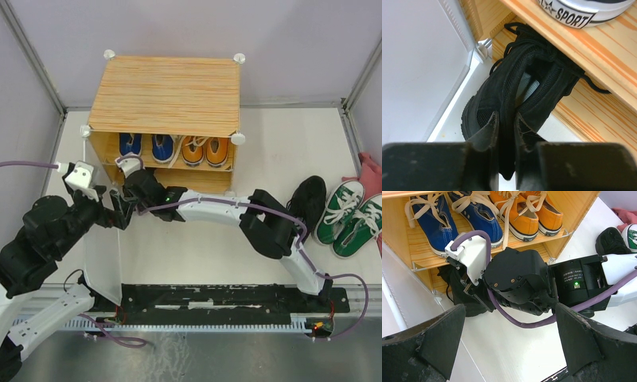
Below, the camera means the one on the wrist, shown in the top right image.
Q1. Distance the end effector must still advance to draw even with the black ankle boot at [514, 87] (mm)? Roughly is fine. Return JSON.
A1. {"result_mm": 8}

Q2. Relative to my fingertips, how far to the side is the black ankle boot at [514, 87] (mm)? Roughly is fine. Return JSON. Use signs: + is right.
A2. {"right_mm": 6}

